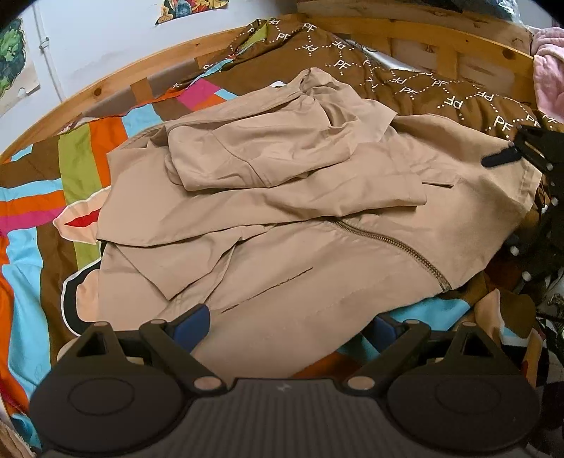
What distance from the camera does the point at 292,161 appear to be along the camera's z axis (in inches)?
12.79

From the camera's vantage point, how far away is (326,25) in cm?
59.0

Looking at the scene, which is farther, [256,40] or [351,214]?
[256,40]

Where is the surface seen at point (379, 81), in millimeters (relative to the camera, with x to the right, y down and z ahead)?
(213, -370, 486)

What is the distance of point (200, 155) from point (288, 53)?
1.402 feet

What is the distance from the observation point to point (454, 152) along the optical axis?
1.071ft

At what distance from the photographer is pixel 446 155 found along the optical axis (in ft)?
1.097

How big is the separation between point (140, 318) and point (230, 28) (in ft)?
2.733

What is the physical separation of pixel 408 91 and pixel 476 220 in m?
0.333

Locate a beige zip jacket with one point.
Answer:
[299,218]

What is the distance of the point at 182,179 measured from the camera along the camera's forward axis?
33.4 centimetres

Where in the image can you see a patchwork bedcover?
[46,197]

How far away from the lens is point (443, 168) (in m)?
0.313

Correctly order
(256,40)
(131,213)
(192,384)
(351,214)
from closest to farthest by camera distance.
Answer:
(192,384)
(351,214)
(131,213)
(256,40)

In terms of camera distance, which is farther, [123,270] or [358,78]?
[358,78]

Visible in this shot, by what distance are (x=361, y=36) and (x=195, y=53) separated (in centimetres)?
46.1

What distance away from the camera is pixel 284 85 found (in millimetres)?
513

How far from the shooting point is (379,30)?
1.604 feet

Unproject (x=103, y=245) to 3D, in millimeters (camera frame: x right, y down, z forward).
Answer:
(-255, 1, 305)
